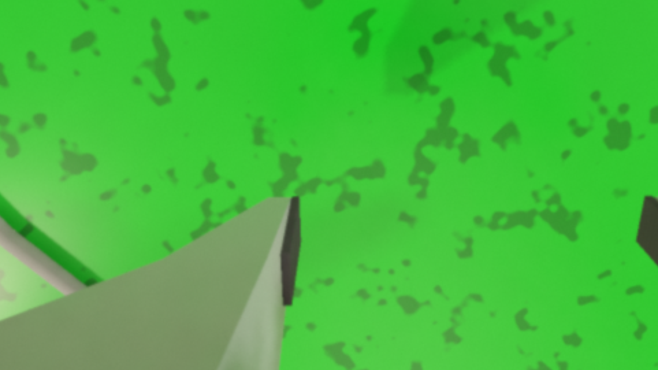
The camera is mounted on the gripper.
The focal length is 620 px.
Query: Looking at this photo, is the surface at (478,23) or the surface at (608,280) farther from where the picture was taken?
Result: surface at (608,280)
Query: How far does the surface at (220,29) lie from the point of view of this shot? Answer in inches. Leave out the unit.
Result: 4.8
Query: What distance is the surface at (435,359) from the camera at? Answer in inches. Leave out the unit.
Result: 6.2
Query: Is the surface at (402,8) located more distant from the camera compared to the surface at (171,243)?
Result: No
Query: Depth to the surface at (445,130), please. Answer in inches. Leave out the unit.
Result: 5.2
